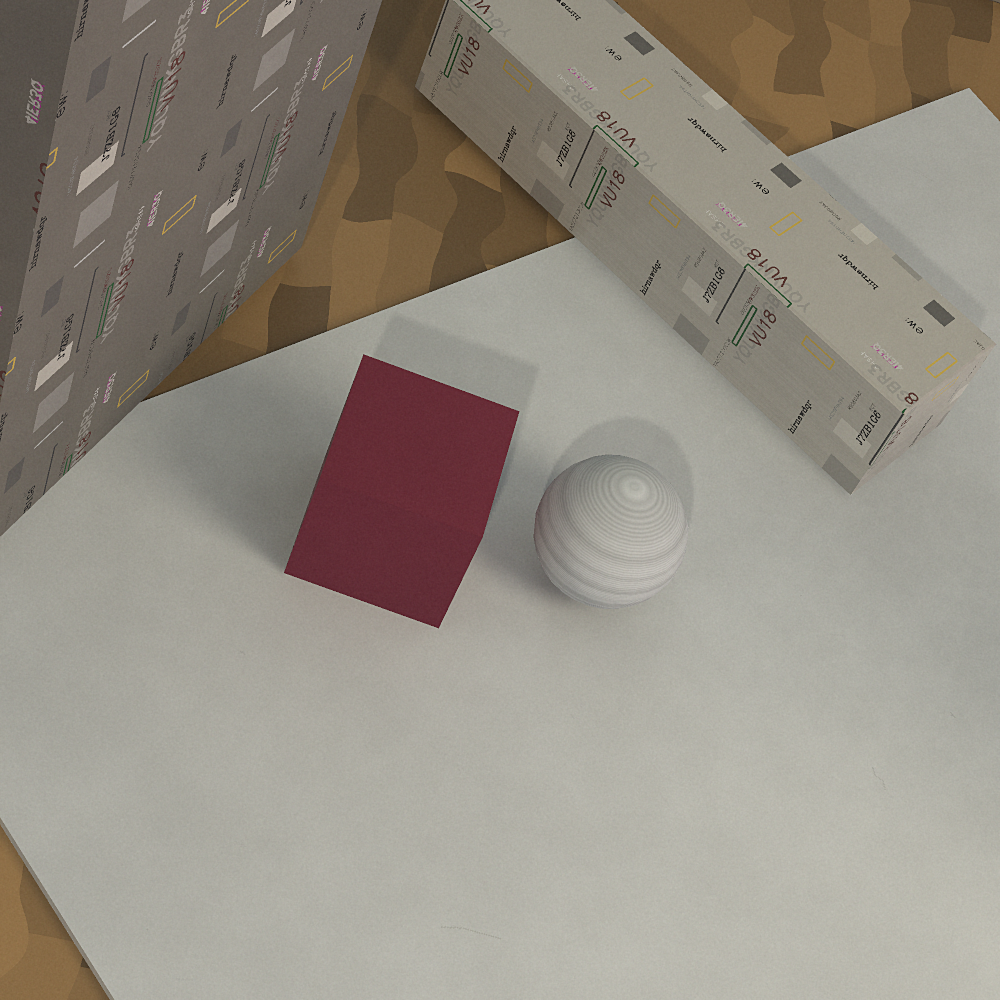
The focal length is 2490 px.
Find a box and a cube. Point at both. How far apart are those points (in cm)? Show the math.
Box: pixel (707, 225), depth ≈ 74.0 cm
Cube: pixel (403, 492), depth ≈ 64.8 cm
Gap in the image plane ≈ 11.8 cm
Depth gap = 74.0 − 64.8 = 9.2 cm
Distance = √(gap in the image plane² + depth gap²) = √(11.8² + 9.2²) = 15.0 cm
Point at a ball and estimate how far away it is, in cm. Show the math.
Position in the image: (610, 531)
Opposite edges: (534, 531), (687, 531)
Apparent size = 687 − 534 = 153 px
True size ≈ 4.2 cm
Depth = focal length × true size / apparent size = 2490 × 4.2 / 153 = 68.4 cm
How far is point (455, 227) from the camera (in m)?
0.77
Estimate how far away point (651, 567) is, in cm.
67.4
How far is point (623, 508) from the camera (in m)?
0.67
